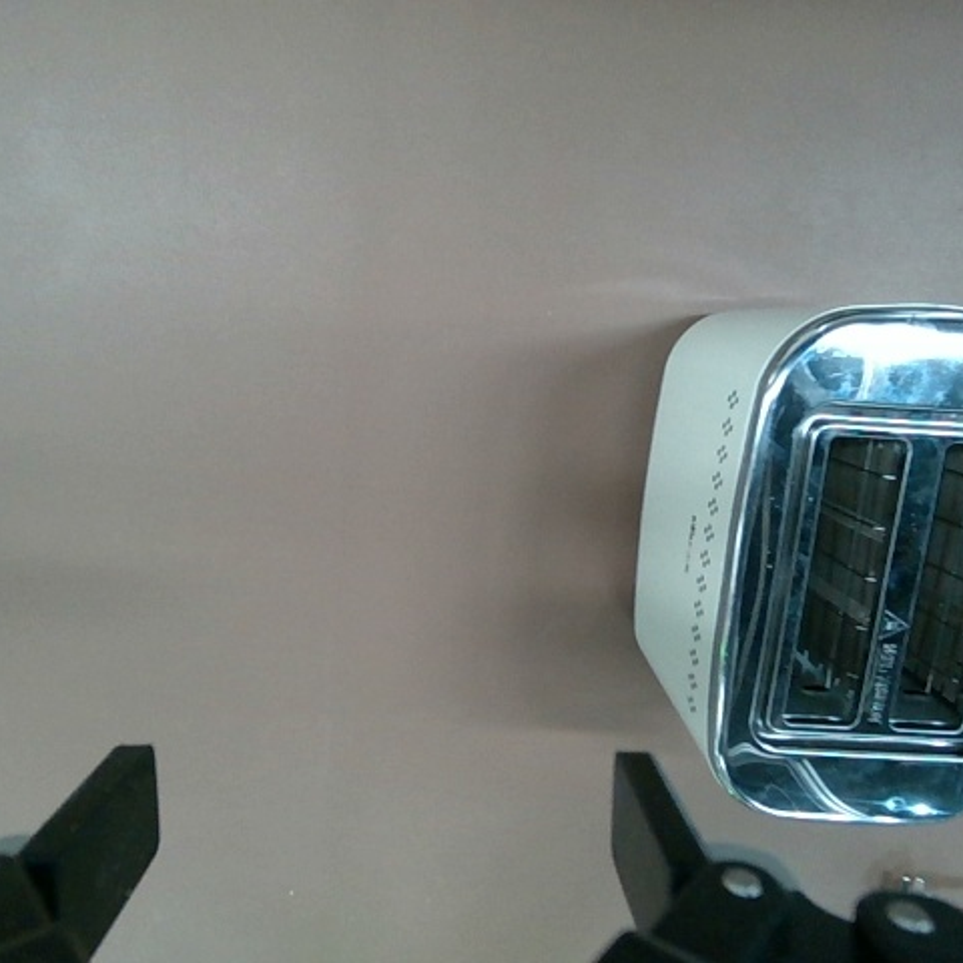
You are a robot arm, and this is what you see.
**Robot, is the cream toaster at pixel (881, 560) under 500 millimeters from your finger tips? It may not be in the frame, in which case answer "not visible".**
yes

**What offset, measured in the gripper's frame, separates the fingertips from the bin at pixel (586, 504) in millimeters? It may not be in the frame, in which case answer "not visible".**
not visible

